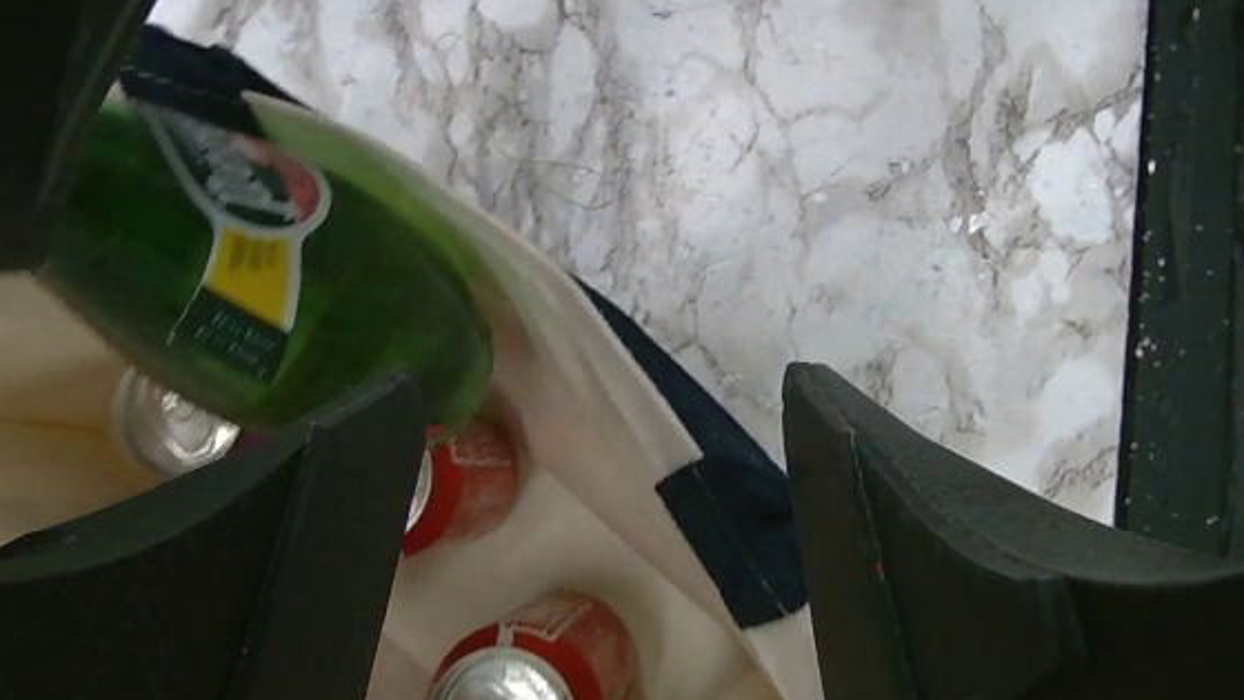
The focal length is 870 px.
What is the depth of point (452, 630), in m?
0.407
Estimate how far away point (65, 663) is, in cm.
5.7
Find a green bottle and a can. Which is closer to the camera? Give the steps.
Green bottle: at (238, 270), depth ≈ 17.6 cm
Can: at (469, 474), depth ≈ 34.1 cm
Comparison: 17.6 < 34.1
Closer: green bottle
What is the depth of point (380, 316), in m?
0.206
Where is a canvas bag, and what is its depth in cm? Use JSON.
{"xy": [696, 514], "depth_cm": 19.3}
